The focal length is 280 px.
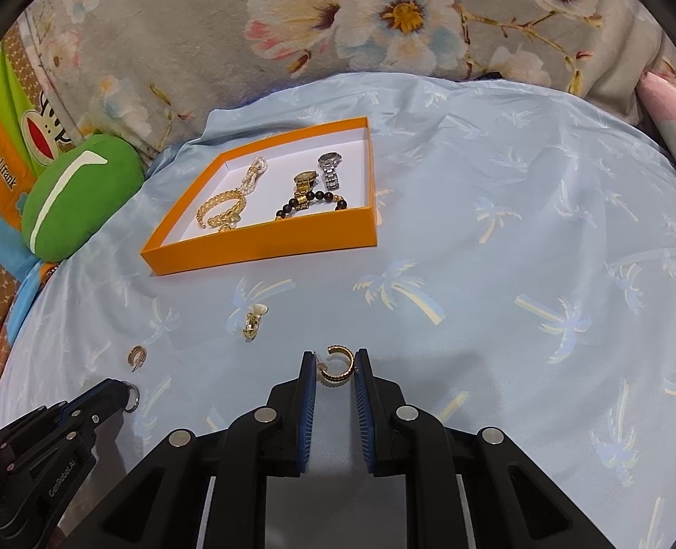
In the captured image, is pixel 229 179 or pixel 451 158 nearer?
pixel 451 158

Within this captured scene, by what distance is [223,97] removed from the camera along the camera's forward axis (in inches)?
17.25

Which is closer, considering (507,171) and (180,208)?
(507,171)

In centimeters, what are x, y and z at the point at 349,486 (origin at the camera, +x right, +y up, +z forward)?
(0.5, -8.6, 9.1)

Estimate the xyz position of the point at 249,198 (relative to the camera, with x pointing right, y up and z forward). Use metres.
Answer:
(-0.095, 0.082, 0.283)

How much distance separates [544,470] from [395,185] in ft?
0.746

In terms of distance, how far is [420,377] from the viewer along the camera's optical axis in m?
0.119

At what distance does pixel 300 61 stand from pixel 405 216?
0.393 m

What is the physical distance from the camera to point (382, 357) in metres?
0.131

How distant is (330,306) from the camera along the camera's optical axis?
16.0 cm

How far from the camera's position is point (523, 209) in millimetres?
178

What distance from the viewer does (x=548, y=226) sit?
16.2 cm

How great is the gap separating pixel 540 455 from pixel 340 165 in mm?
294

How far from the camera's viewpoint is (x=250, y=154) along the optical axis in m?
0.343

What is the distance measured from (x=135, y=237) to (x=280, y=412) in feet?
1.183

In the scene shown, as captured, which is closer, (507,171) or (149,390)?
(149,390)

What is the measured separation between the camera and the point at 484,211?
0.615 feet

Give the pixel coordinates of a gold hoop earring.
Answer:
(338,365)
